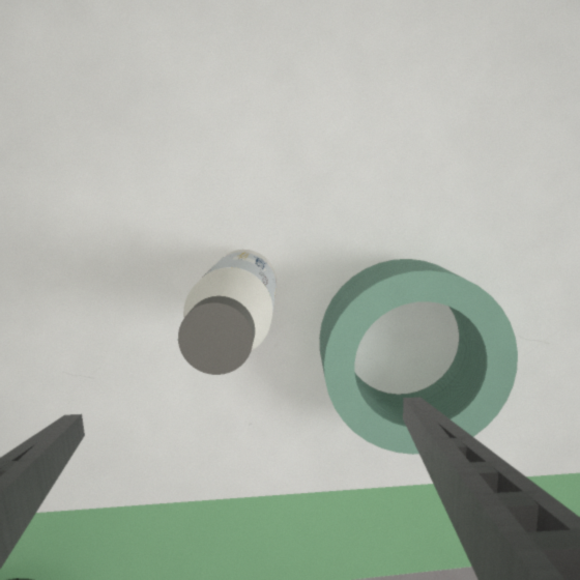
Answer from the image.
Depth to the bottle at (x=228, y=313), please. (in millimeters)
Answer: The depth is 192 millimeters.
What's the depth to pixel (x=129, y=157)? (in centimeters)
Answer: 30.1 centimeters.
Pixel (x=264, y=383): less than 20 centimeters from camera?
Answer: No.
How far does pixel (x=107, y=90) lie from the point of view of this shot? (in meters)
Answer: Maybe 0.293 meters.
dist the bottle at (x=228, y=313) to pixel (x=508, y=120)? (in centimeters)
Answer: 22.1 centimeters
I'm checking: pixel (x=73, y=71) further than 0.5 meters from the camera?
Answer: No.
